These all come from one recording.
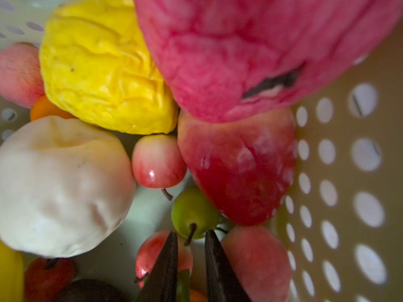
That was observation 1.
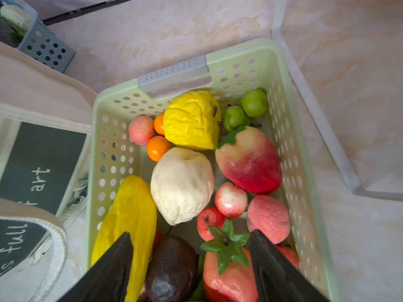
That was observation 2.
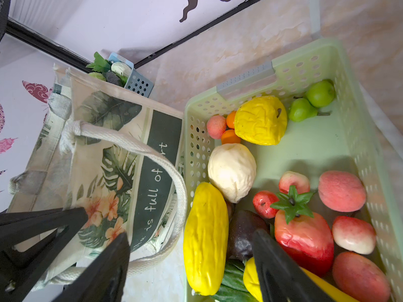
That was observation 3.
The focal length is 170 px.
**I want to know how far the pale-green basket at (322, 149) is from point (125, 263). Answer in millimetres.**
254 millimeters

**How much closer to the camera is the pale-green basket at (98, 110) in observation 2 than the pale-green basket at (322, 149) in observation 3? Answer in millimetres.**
39 millimeters

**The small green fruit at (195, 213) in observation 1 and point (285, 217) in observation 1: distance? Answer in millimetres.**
53 millimeters

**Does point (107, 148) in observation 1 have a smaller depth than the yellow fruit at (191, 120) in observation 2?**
yes

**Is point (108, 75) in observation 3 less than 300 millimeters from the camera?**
no

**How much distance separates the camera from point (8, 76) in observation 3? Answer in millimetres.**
494 millimeters

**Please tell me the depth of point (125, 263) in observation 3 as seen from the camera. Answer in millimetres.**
90 millimeters

